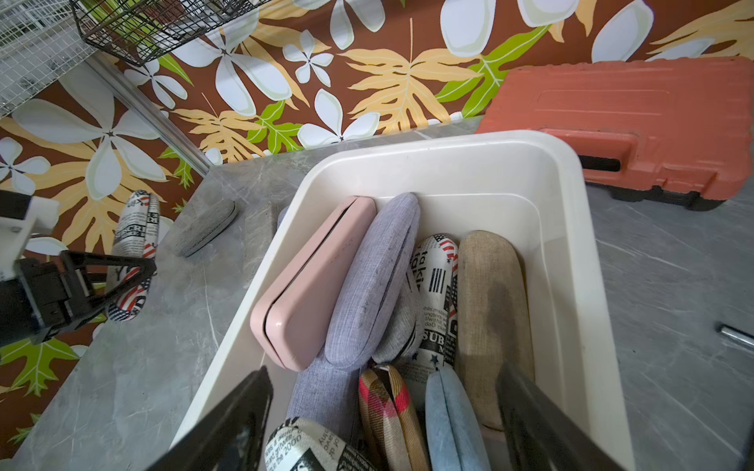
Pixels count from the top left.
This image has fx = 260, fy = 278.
(1) If the gripper were to line up with the pink case near <291, 313>, would it shift left or right?
Solution: left
(2) From the tips of the fingers, how far forward along the approach axis is the pink case near <291, 313>?
Solution: 3.1 inches
